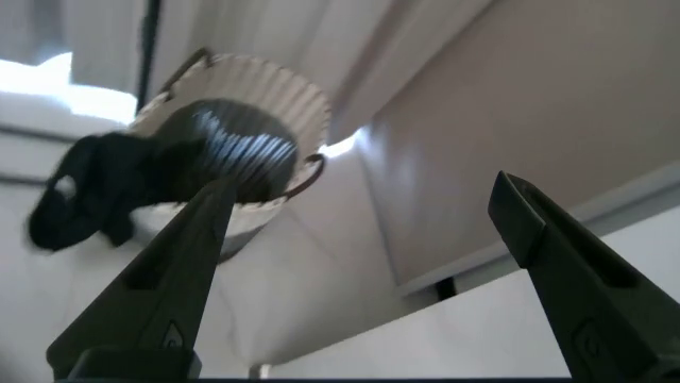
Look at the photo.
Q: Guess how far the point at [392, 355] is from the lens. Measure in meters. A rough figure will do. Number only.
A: 0.47
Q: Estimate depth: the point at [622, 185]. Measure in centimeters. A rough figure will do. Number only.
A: 83
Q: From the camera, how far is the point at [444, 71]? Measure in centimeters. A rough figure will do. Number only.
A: 127
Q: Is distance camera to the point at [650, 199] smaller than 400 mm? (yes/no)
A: no
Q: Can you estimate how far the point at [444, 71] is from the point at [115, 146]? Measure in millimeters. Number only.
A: 1137
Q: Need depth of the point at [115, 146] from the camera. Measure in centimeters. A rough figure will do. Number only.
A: 46
